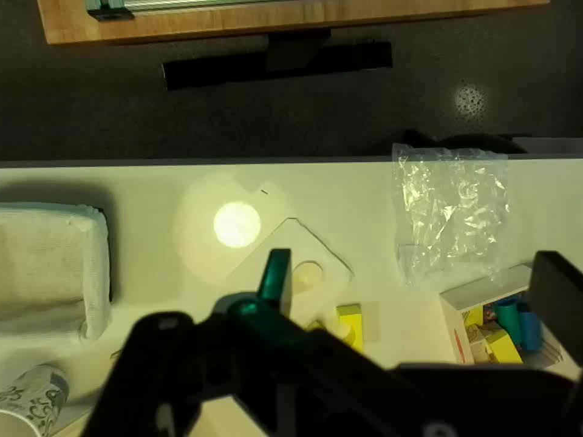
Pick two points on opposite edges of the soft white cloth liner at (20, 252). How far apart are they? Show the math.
True size ≈ 14.6 cm
Endpoints: (20, 202), (22, 345)
Size in the image = sqrt((22 - 20)^2 + (345 - 202)^2) = 143 px
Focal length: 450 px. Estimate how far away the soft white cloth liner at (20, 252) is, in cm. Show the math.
Depth = focal length * true size / size in the image = 450 * 14.6 / 143 = 45.9 cm
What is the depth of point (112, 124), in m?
1.282
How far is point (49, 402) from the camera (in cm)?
49.7
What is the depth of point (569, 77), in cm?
145.7
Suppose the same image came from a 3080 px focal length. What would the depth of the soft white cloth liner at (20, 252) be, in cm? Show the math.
Depth = focal length * true size / size in the image = 3080 * 14.6 / 143 = 314.5 cm
